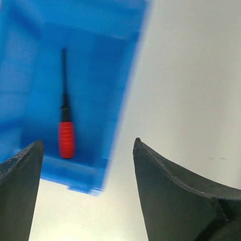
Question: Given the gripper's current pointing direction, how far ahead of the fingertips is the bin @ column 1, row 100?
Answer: Roughly 9.6 centimetres.

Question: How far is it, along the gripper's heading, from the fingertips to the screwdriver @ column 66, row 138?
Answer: Looks like 10.3 centimetres.

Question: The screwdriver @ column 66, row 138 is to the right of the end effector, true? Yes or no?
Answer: No.

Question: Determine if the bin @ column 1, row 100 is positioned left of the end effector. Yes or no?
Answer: Yes.

